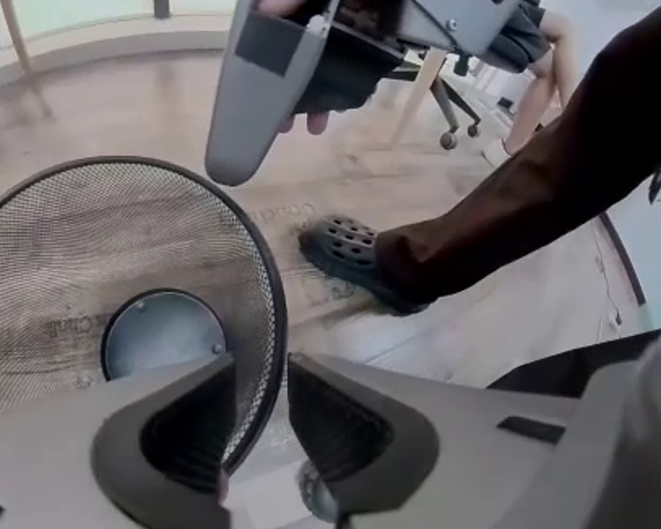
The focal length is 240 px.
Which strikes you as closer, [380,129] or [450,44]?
[450,44]

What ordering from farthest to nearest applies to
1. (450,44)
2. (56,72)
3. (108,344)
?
(56,72)
(108,344)
(450,44)

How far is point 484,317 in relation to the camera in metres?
0.598

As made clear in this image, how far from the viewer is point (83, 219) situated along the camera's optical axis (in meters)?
0.302

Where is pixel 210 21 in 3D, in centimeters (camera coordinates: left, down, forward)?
(45.2, -106.4, 66.7)

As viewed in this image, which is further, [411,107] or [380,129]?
[380,129]

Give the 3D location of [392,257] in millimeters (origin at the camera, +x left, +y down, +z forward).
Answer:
(-99, -11, 403)

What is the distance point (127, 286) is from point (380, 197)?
592 mm

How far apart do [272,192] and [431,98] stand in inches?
46.11

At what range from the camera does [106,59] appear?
472 millimetres

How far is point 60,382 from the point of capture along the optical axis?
207mm

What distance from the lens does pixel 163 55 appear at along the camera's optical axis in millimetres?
577

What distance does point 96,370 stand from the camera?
242 millimetres

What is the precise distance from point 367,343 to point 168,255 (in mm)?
385

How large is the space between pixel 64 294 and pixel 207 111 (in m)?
0.575

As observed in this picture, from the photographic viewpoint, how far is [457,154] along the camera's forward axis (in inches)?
35.89

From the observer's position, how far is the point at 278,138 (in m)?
0.579
